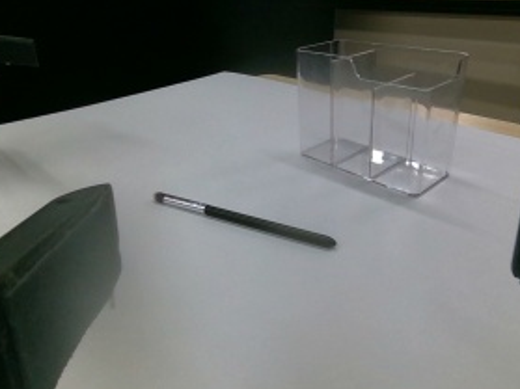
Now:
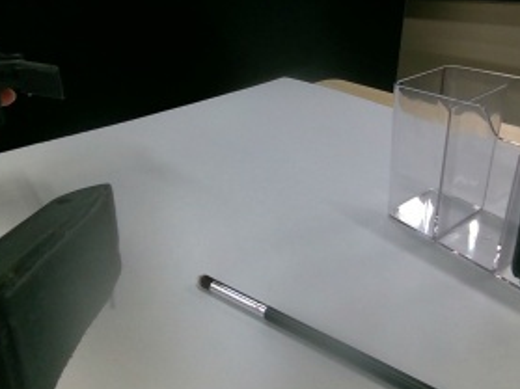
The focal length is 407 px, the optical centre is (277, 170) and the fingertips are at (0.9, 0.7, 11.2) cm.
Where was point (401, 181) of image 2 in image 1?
[308, 127]
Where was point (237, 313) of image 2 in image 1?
[184, 213]
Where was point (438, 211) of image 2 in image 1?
[335, 147]
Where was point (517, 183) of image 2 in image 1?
[373, 112]
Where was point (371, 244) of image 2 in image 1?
[287, 171]
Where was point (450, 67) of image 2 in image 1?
[341, 41]
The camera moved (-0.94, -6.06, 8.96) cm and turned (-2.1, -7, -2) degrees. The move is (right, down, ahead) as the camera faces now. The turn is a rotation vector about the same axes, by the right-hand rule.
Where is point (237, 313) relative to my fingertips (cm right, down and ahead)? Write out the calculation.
Match in image 1: (184, 213)
Lens distortion: small
Without the rotation = (184, 213) rotated by (2.1, 7, 2) degrees = (234, 195)
Disparity in y = 195 − 313 = -118 px
Pixels from centre = 195 − 170 = 25 px
Depth = (focal length × move down − pixels from centre × move ahead) / disparity = (407 × (-6.06) − 25 × 8.96) / (-118) = (-2466.42 − 224) / (-118) = -2690.42 / (-118) = 22.8 cm
Right of the camera = (x − centre x) × depth / focal length = (237 − 277) × 22.8 / 407 = -2.2 cm
Down from the camera = (y − centre y) × depth / focal length = (313 − 170) × 22.8 / 407 = 8.0 cm
From the fingertips = (right, down, depth) − fingertips = (-2.2, 8.0, 22.8) − (0.9, 0.7, 11.2) = (-3.1, 7.3, 11.6) cm
Would the fingertips close on that exact spot? no
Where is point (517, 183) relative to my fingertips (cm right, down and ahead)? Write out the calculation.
Match in image 1: (373, 112)
Lens distortion: small
Without the rotation = (373, 112) rotated by (2.1, 7, 2) degrees = (430, 99)
Disparity in x = 430 − 517 = -87 px
Pixels from centre = 430 − 277 = 153 px
Depth = (focal length × move right − pixels from centre × move ahead) / disparity = (407 × (-0.94) − 153 × 8.96) / (-87) = (-382.58 − 1370.88) / (-87) = -1753.46 / (-87) = 20.2 cm
Right of the camera ≈ 12.1 cm
Down from the camera ≈ 0.6 cm
From the fingertips = (right, down, depth) − fingertips = (12.1, 0.6, 20.2) − (0.9, 0.7, 11.2) = (11.2, -0.1, 9.0) cm
Would the fingertips close on that exact spot? no
